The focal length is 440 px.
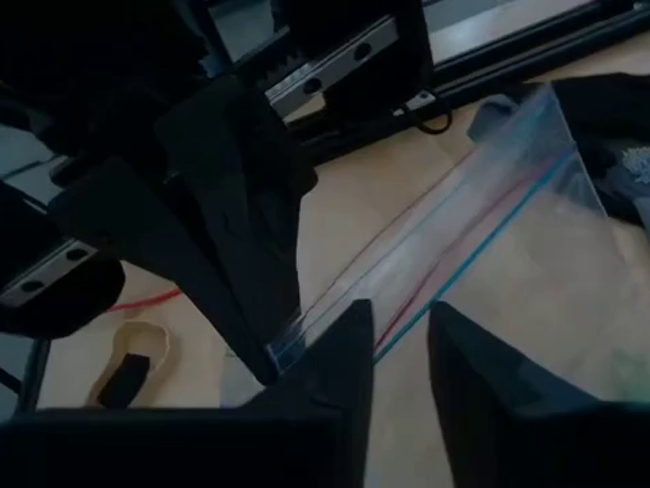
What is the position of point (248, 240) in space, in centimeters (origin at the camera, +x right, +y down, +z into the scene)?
(-2.1, -0.1, 12.1)

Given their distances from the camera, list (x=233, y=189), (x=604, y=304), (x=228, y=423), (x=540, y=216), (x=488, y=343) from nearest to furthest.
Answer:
(x=228, y=423)
(x=488, y=343)
(x=233, y=189)
(x=604, y=304)
(x=540, y=216)

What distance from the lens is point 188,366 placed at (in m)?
0.360

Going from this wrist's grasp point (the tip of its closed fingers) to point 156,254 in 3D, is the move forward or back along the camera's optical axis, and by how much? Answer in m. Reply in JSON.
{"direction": "forward", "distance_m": 0.020}

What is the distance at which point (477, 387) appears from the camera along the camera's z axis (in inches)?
2.74

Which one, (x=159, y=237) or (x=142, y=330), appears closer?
(x=159, y=237)

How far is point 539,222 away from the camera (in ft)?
1.129

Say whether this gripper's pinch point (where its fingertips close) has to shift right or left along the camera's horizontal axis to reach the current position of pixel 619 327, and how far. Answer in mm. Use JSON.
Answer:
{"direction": "right", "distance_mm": 174}

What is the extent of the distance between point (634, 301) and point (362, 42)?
261mm

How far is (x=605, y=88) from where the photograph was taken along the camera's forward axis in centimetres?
36.6

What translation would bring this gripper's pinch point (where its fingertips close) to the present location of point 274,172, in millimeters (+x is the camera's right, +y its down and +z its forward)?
(-35, -43, 40)

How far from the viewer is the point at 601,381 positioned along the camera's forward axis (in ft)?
0.834

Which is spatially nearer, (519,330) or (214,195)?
(214,195)

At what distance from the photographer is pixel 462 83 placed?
47.4 cm

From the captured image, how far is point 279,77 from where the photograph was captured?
0.476ft

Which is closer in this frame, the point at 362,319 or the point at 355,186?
the point at 362,319

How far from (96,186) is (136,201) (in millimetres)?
12

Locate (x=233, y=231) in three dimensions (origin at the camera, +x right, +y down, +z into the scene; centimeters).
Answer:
(-2.5, -0.4, 12.3)

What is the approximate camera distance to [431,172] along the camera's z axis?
422mm

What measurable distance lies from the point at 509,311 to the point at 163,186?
0.255m

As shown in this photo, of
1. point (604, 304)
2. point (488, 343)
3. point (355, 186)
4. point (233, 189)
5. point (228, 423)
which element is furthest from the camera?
point (355, 186)

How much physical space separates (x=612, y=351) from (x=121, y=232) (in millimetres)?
284

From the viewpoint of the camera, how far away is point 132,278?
0.454 m

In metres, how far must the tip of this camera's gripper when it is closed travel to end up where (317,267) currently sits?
0.281

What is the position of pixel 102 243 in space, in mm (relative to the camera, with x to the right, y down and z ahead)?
(-64, 0, 131)

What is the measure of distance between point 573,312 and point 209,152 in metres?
0.270

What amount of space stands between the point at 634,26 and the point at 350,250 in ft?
1.340
